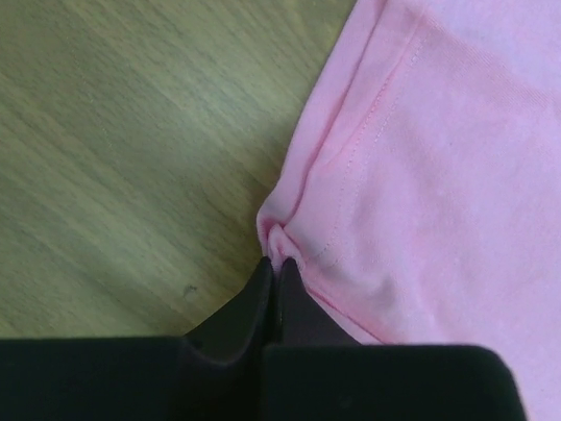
viewer distance to the spot at (379, 306): 15.7 cm
distance from camera to the spot at (138, 31): 14.1 cm
the spot at (455, 244) camera range: 15.9 cm
lens-to-spot at (358, 320) distance: 15.9 cm
